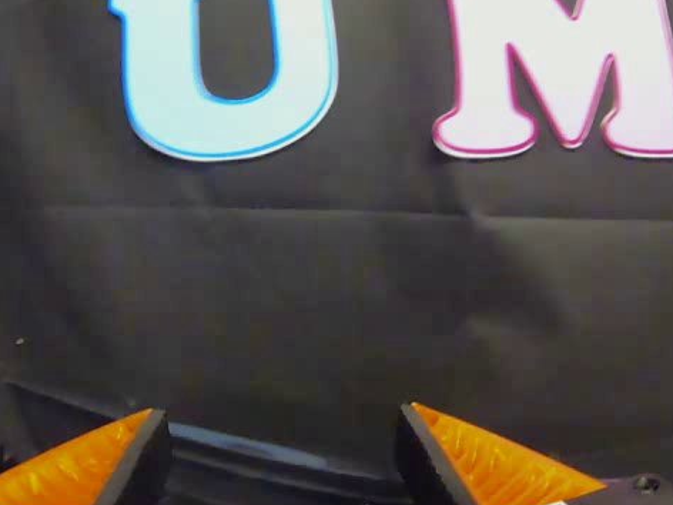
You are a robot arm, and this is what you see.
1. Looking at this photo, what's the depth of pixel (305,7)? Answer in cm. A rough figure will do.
49 cm
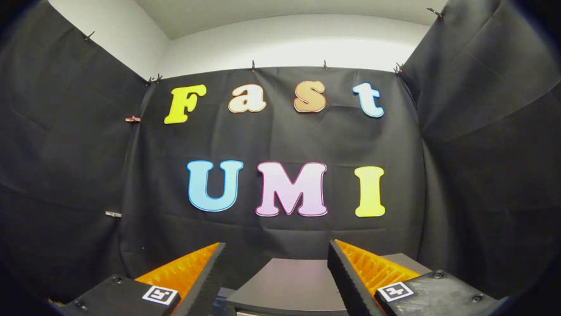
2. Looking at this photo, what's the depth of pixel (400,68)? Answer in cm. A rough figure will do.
111 cm
